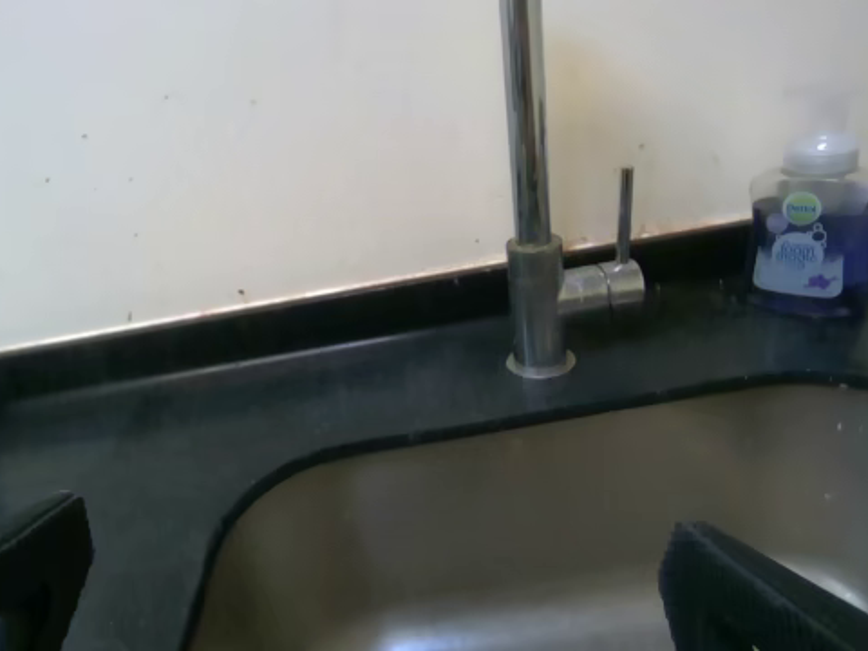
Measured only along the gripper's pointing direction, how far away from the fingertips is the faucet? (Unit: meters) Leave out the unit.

0.28

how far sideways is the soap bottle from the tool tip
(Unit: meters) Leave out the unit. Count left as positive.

-0.29

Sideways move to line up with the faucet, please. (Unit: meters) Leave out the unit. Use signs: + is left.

-0.11

